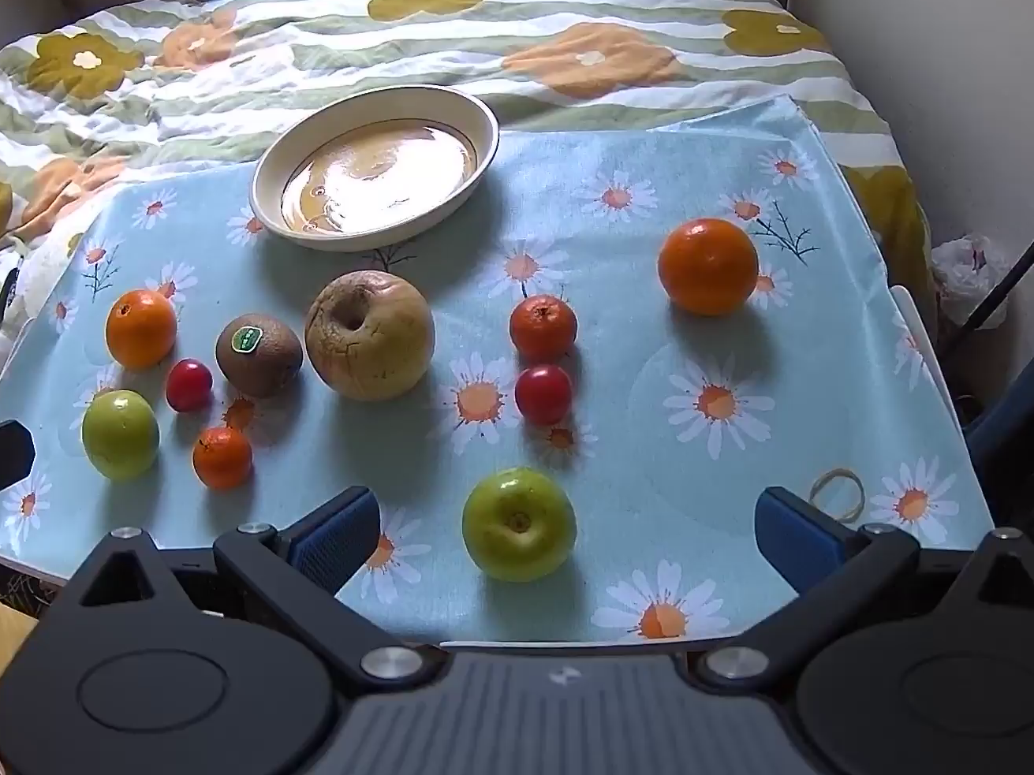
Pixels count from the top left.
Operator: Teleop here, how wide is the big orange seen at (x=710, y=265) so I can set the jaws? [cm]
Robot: approx. 5.9 centimeters
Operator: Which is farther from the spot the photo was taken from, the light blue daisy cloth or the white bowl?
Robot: the white bowl
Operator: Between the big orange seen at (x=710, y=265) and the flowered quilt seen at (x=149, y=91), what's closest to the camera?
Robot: the big orange
